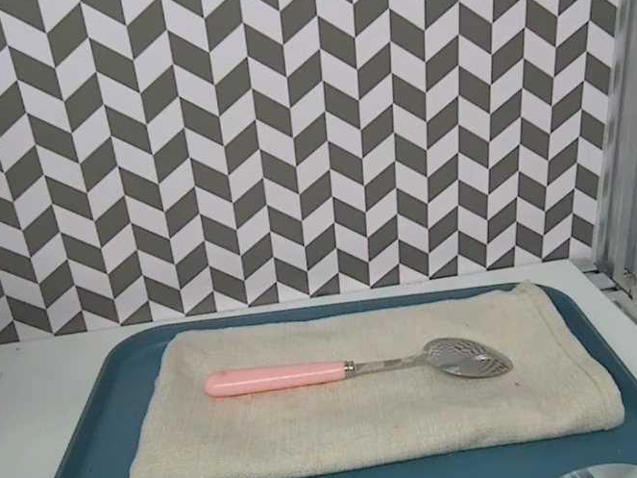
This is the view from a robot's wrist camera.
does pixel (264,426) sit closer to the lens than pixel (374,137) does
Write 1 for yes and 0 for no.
1
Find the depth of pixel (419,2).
~18.6 inches
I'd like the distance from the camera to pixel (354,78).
~19.0 inches
